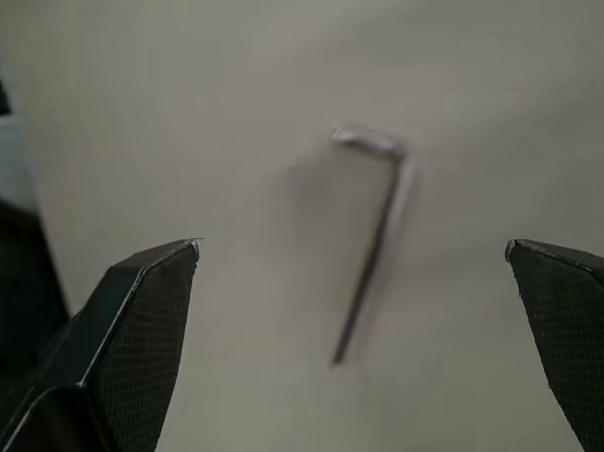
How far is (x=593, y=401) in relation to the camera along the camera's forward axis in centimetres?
7.4

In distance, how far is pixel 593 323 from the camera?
0.243 ft

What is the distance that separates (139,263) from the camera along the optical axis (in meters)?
0.079

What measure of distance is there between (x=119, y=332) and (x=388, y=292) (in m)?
0.097

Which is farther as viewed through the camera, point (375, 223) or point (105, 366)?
point (375, 223)

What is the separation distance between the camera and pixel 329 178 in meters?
0.153

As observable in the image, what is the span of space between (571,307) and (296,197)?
9.3cm

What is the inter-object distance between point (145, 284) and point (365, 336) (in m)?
0.087

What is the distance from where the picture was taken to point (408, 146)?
0.481 ft

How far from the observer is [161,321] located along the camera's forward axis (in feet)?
0.255

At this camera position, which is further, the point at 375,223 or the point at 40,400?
the point at 375,223

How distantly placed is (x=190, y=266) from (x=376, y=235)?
0.230 ft

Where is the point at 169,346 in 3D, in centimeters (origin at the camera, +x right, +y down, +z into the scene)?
(-2.4, 2.2, 8.2)

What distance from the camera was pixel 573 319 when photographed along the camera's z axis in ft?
0.260

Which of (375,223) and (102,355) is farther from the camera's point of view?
(375,223)

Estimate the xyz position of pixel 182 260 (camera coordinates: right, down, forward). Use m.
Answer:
(-0.024, 0.007, 0.091)

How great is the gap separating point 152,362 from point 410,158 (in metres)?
0.104

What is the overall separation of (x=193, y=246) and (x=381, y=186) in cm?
7.2

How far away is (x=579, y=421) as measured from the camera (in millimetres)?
77

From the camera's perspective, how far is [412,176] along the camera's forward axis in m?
0.146

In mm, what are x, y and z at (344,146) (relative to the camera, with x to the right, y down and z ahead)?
(14, -27, 153)
